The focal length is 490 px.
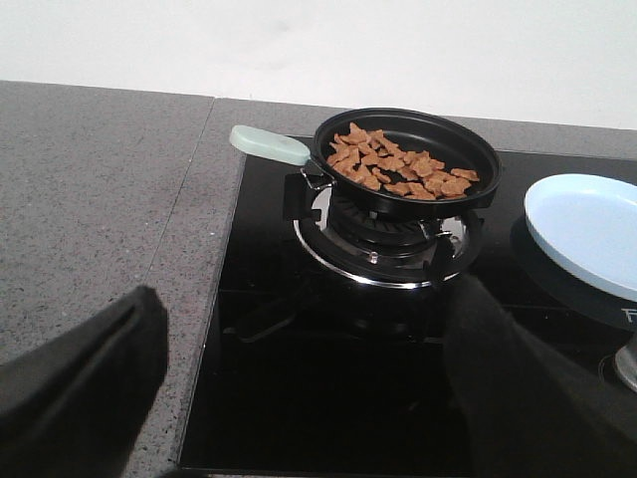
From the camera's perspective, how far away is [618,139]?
0.697 meters

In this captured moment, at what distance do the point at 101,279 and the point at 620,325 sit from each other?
432 millimetres

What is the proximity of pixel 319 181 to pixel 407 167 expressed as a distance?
0.081 m

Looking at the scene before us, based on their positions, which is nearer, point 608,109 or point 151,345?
point 151,345

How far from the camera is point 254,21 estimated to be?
638 mm

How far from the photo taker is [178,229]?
464mm

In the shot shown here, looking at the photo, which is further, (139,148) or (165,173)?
(139,148)

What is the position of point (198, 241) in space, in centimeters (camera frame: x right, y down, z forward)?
(-11.2, 2.3, 45.3)

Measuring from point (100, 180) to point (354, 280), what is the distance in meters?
0.293

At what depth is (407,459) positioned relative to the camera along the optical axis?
0.305 meters

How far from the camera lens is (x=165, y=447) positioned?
301mm

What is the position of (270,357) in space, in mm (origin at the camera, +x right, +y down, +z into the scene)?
(-36, 102, 355)

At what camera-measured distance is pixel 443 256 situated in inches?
15.42

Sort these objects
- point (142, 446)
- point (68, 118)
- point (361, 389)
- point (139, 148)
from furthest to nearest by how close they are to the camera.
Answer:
point (68, 118) → point (139, 148) → point (361, 389) → point (142, 446)

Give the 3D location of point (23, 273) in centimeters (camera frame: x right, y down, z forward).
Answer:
(-24.3, 4.6, 40.5)

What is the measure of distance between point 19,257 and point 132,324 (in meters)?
0.396

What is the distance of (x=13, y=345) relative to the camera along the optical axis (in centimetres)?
35.1

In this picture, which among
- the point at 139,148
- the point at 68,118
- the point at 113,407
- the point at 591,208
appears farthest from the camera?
the point at 68,118

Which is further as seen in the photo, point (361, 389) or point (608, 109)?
point (608, 109)

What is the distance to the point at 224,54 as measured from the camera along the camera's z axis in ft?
2.181

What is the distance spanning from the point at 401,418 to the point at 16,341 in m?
0.277

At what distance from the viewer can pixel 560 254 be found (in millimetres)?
441

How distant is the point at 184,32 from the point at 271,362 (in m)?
0.477
